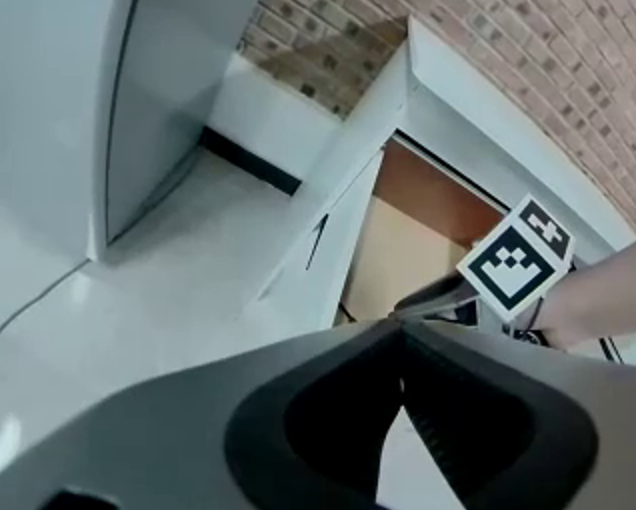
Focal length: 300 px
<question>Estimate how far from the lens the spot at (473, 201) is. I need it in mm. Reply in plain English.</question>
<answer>Seen from the camera, the spot at (473, 201) lies at a depth of 437 millimeters.</answer>
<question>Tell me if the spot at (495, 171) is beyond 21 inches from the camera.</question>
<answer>Nope.</answer>
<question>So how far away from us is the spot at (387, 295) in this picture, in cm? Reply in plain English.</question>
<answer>The distance from the camera to the spot at (387, 295) is 46 centimeters.</answer>
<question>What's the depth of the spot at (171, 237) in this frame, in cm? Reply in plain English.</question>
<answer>Measured from the camera, the spot at (171, 237) is 85 centimeters away.</answer>
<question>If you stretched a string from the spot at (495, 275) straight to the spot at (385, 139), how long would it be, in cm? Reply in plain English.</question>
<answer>The straight-line distance between the spot at (495, 275) and the spot at (385, 139) is 24 centimeters.</answer>
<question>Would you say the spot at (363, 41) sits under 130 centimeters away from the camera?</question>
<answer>Yep.</answer>
